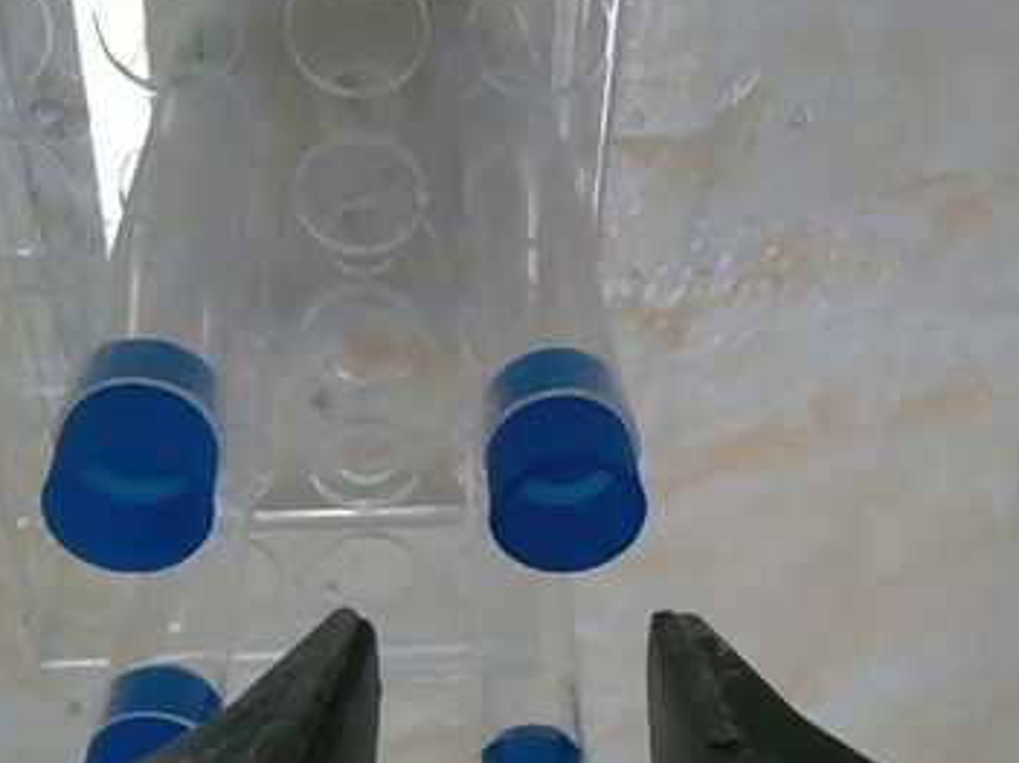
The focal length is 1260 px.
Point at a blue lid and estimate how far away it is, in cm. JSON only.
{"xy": [129, 497], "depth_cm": 9.6}
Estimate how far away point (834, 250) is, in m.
0.19
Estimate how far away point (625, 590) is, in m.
0.23
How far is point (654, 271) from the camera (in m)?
0.19
